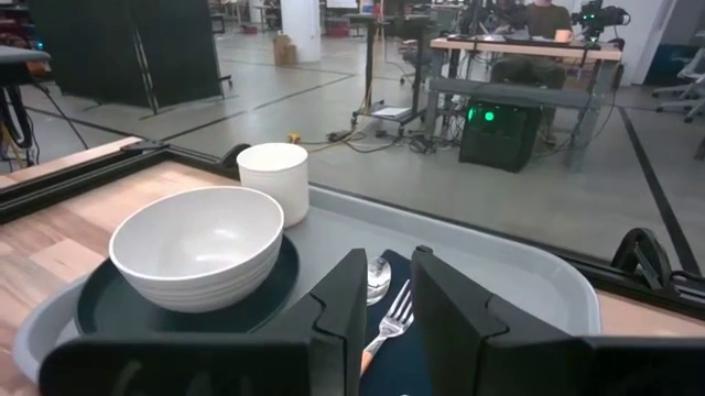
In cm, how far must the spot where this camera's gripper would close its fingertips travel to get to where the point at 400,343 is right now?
22.2

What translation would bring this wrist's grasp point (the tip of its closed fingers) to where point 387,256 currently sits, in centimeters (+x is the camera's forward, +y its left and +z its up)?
(29.4, -2.6, -4.5)

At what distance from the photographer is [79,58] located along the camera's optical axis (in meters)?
4.153

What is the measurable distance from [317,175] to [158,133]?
6.174 feet

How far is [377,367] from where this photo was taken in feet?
0.919

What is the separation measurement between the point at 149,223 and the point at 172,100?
462.0cm

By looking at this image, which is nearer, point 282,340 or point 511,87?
point 282,340

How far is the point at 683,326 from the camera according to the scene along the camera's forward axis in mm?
337

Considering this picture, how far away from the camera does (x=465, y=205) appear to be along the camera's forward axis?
7.476ft

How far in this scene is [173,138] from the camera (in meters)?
3.361

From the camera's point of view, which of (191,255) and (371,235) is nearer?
(191,255)

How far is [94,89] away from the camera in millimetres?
4333

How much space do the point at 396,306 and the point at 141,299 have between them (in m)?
0.246

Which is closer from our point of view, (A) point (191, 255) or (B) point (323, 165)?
(A) point (191, 255)

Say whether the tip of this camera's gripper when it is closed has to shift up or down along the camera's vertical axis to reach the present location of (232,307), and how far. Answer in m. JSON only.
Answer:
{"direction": "down", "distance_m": 0.084}

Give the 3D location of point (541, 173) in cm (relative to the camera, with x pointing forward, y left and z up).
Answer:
(269.4, -141.1, 20.2)

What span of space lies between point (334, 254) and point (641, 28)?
6.399 m

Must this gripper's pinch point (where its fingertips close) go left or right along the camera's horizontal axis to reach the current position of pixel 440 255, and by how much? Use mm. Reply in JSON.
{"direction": "right", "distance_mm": 90}

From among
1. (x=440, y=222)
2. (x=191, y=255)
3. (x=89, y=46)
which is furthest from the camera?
(x=89, y=46)

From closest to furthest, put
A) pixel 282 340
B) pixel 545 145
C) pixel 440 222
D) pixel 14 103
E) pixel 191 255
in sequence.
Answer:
pixel 282 340, pixel 191 255, pixel 440 222, pixel 14 103, pixel 545 145

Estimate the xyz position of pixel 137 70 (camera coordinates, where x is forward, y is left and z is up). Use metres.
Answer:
(3.948, 2.419, 1.437)

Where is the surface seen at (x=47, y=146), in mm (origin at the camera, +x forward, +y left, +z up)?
(3154, 2729, 474)

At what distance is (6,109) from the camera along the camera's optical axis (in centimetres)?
113.5

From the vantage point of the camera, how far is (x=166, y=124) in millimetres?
3733

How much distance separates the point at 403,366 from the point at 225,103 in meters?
4.667

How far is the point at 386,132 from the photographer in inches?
136.18

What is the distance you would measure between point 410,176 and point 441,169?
0.271 m
